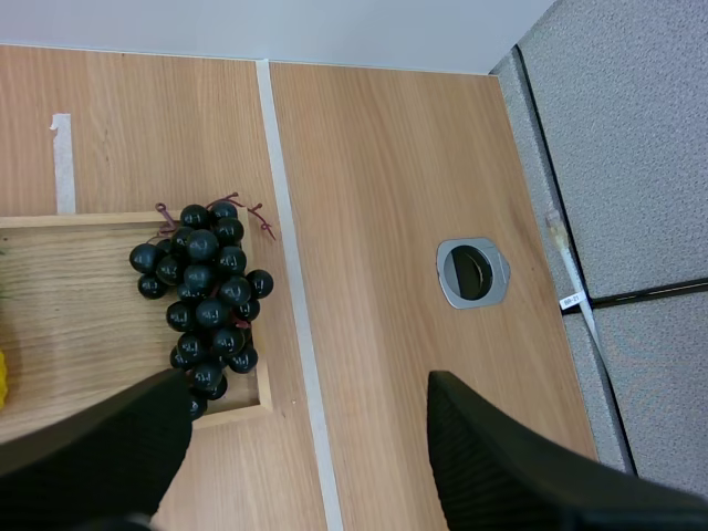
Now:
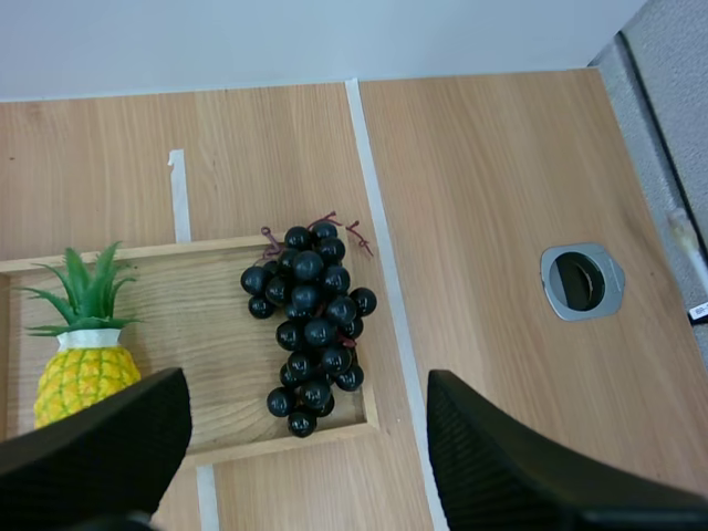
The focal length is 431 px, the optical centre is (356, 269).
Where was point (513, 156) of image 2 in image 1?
[417, 151]
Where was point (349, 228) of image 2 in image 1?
[251, 210]
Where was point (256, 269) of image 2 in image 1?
[147, 247]
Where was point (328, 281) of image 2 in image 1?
[222, 261]
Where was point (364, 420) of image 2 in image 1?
[257, 403]
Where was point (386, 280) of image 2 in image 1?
[288, 264]
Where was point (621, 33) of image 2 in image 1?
[517, 47]
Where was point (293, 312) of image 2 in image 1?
[186, 292]
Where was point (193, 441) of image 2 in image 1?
hidden
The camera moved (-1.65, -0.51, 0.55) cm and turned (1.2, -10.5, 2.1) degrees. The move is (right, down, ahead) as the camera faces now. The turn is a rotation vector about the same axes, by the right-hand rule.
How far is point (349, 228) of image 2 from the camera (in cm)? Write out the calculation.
Same point in image 1: (251, 210)
Lens distortion: small
Without the rotation = (251, 210) rotated by (-1.2, 10.5, -2.1) degrees = (330, 223)
Shift in x = 330 - 349 = -19 px
Pixels from centre = 330 - 356 = -26 px
Depth = (focal length * move right - pixels from centre * move ahead) / shift = (431 * (-1.65) - (-26) * 0.55) / (-19) = (-711.15 - (-14.3)) / (-19) = -696.85 / (-19) = 36.7 cm
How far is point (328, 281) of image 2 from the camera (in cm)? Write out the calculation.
Same point in image 1: (222, 261)
Lens distortion: small
Without the rotation = (222, 261) rotated by (-1.2, 10.5, -2.1) degrees = (305, 273)
Shift in x = 305 - 328 = -23 px
Pixels from centre = 305 - 356 = -51 px
Depth = (focal length * move right - pixels from centre * move ahead) / shift = (431 * (-1.65) - (-51) * 0.55) / (-23) = (-711.15 - (-28.05)) / (-23) = -683.1 / (-23) = 29.7 cm
